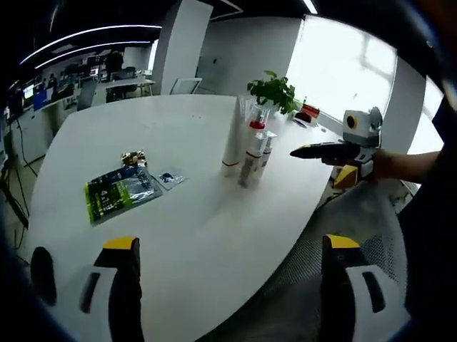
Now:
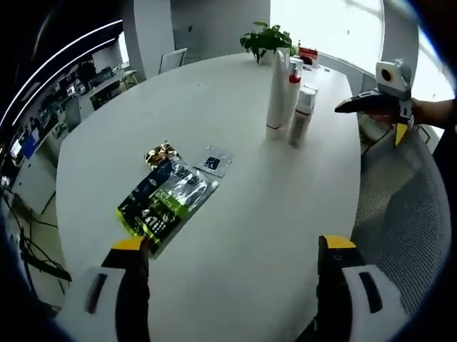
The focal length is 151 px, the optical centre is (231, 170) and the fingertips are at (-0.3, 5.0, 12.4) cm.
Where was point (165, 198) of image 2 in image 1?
[121, 188]
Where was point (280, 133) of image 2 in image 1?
[234, 171]
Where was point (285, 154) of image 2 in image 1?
[230, 190]
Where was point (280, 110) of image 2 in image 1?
[236, 150]
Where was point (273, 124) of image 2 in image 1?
[227, 161]
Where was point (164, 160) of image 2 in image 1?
[134, 163]
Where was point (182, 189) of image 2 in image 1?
[135, 187]
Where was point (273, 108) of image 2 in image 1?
[228, 147]
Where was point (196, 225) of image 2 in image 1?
[132, 215]
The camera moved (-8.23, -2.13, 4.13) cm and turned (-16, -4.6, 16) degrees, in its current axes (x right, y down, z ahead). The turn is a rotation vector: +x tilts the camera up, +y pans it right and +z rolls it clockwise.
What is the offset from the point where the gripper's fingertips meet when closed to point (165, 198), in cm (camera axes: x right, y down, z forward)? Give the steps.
In image 1: (121, 188)
Lens distortion: too large to triangulate
Depth ≈ 22.2 cm
Right of the camera ≈ -10.6 cm
Down from the camera ≈ 4.4 cm
From the fingertips = (right, down, depth) − fingertips = (-10.6, 4.4, 22.2) − (-0.3, 5.0, 12.4) = (-10.3, -0.6, 9.8) cm
Between the fingers? no
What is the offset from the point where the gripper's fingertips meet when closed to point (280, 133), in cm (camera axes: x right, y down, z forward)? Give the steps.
In image 1: (234, 171)
Lens distortion: too large to triangulate
Depth ≈ 30.1 cm
Right of the camera ≈ 10.2 cm
Down from the camera ≈ -7.8 cm
From the fingertips = (right, down, depth) − fingertips = (10.2, -7.8, 30.1) − (-0.3, 5.0, 12.4) = (10.5, -12.8, 17.7) cm
Between the fingers? no
